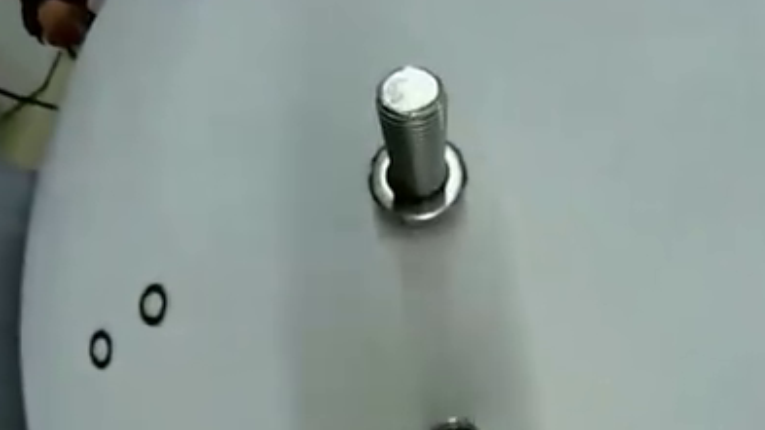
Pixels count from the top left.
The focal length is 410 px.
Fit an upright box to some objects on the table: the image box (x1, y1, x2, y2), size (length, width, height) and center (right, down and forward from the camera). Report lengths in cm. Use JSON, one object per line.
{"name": "silver threaded bolt", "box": [376, 66, 448, 202], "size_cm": [2.0, 1.8, 6.7], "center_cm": [1.1, -1.7, 13.4]}

